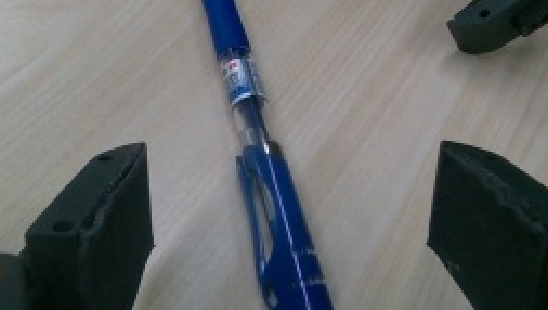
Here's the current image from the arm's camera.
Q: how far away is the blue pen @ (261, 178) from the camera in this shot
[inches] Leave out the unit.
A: 5.1
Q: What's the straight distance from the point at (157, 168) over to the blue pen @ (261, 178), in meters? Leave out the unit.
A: 0.031
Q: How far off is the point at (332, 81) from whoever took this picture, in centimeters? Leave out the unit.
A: 16.3
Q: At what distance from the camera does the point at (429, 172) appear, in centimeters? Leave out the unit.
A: 14.9
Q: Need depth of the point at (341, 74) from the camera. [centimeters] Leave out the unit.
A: 16.5
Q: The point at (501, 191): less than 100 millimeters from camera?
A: yes
